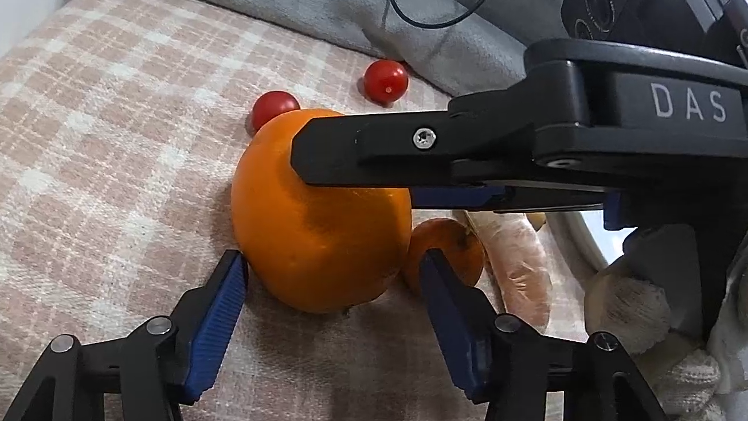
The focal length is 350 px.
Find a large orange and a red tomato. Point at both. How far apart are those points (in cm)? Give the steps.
Large orange: pixel (324, 250), depth ≈ 10.0 cm
Red tomato: pixel (385, 77), depth ≈ 23.4 cm
Gap in the image plane ≈ 9.2 cm
Depth gap = 23.4 - 10.0 = 13.4 cm
Straight-line distance = √(gap in the image plane² + depth gap²) = √(9.2² + 13.4²) = 16.3 cm
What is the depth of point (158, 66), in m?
0.173
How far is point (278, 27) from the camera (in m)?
0.250
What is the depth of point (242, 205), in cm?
11.1
